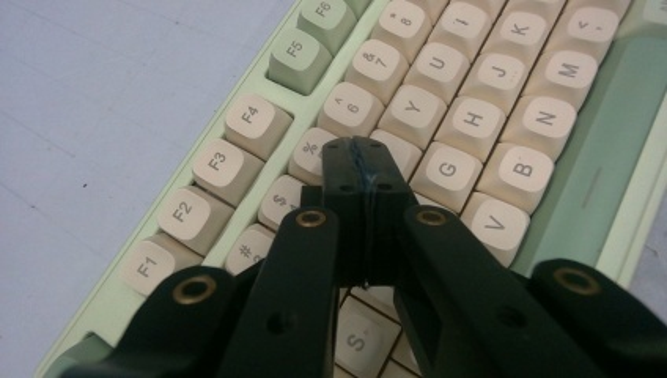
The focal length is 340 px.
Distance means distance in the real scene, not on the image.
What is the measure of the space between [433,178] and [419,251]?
41mm

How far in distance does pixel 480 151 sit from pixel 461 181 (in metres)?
0.013

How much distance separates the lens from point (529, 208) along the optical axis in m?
0.098

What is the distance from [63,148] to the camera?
0.175 metres

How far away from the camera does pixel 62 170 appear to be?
0.170m

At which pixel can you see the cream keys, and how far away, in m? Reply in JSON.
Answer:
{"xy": [449, 169], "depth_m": 0.103}

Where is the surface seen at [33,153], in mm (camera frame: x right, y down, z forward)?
(-157, -19, 177)

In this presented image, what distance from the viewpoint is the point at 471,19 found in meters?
0.118

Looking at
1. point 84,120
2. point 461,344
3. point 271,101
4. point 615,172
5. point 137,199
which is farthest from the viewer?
point 84,120

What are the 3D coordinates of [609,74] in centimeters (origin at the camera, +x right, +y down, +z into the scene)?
(8.8, -3.6, 10.8)

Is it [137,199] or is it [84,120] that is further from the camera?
[84,120]

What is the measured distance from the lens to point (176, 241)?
107 mm

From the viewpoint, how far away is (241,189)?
112 mm

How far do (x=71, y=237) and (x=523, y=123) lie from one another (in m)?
0.192

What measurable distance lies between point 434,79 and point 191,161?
0.088 meters

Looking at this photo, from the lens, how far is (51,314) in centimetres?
14.6

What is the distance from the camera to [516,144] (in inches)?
4.14

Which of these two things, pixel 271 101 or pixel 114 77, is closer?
pixel 271 101
